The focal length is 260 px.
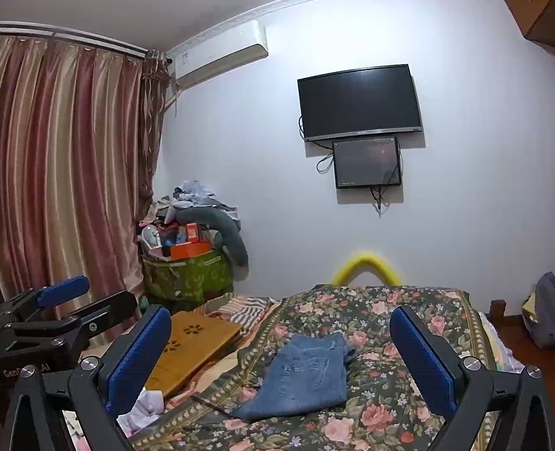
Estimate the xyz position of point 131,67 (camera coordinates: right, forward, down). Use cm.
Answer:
(-128.9, 171.1, -140.9)

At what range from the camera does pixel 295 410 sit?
0.406 metres

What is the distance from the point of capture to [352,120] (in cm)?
139.8

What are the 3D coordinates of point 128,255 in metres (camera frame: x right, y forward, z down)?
(-1.114, 1.705, 0.212)

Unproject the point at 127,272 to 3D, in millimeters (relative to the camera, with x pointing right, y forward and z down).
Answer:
(-1108, 1669, 336)

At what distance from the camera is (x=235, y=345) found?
3.010 feet

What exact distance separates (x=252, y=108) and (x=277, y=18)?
79.4cm

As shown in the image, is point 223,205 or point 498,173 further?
point 223,205

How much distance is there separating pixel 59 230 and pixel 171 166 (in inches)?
45.73

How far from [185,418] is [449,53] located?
2.115 m

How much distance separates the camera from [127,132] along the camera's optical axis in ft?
5.761

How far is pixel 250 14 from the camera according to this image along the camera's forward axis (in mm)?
1571

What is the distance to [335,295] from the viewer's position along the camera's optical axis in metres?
0.909

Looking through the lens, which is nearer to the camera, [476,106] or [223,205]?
[476,106]

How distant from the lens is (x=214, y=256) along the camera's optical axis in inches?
70.21

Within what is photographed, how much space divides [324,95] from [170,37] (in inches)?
60.57

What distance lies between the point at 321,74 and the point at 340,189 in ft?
2.571

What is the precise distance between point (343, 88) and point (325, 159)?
0.468 metres

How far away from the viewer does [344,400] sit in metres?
0.388

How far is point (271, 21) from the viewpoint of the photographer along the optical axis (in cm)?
155.1

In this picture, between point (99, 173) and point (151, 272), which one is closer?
point (99, 173)
